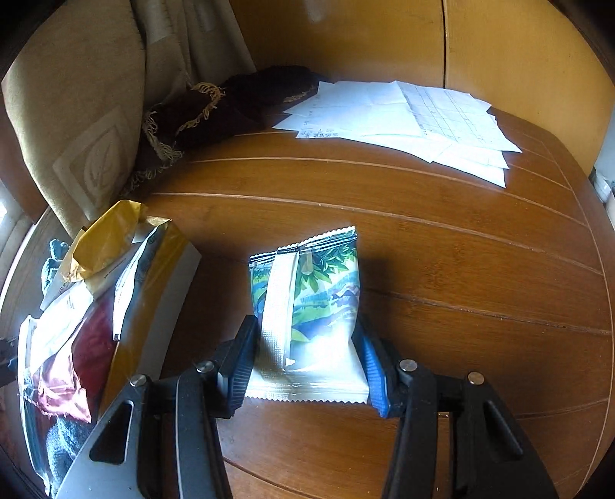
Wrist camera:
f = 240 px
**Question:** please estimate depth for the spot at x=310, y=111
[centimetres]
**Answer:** 30.2

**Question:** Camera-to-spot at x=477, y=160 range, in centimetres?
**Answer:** 18.9

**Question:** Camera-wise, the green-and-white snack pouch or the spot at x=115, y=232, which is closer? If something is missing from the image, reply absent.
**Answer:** green-and-white snack pouch

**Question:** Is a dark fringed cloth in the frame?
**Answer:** yes

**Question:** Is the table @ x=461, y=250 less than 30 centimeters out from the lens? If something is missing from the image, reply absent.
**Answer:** yes

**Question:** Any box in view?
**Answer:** yes

